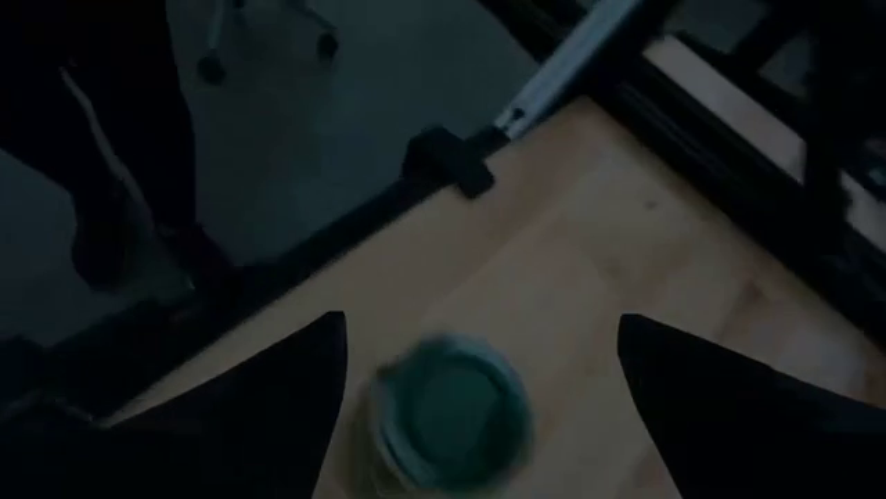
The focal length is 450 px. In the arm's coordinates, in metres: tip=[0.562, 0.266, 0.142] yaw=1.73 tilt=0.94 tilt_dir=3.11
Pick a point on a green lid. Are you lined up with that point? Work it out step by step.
Green lid: at (450, 415)
Going straight down, the gripper lands at: (456, 365)
Gap right in the image ≈ -0.002 m
Gap up in the image ≈ -0.015 m
Image right, in the arm's axes = (cos(yaw), sin(yaw)) = (cos(1.73), sin(1.73)) = (-0.159, 0.987)
Image up, in the arm's axes = (-sin(yaw), cos(yaw)) = (-0.987, -0.159)
Move = gap right × image right + gap up × image up = -0.002 × (-0.159, 0.987) + (-0.015) × (-0.987, -0.159) = (0.015, 0.000) m
New position = tip + move = (0.562, 0.266) + (0.015, 0.000) = (0.577, 0.266) m
Length of the move = √(0.015² + 0.000²) = 0.015 m
Lined up (within 0.02 m)? 0.015 < 0.02, so yes
